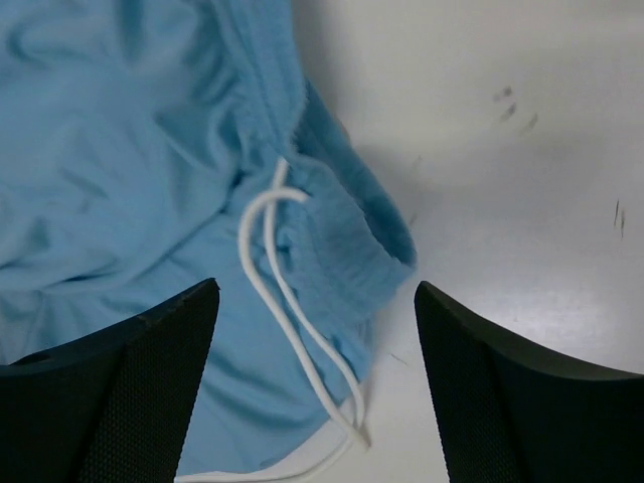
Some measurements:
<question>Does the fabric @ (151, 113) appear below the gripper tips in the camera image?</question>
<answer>no</answer>
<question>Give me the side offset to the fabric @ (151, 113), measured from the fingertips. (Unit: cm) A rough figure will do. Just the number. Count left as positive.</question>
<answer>10</answer>
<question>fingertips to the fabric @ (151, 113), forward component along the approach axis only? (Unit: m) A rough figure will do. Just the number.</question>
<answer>0.12</answer>
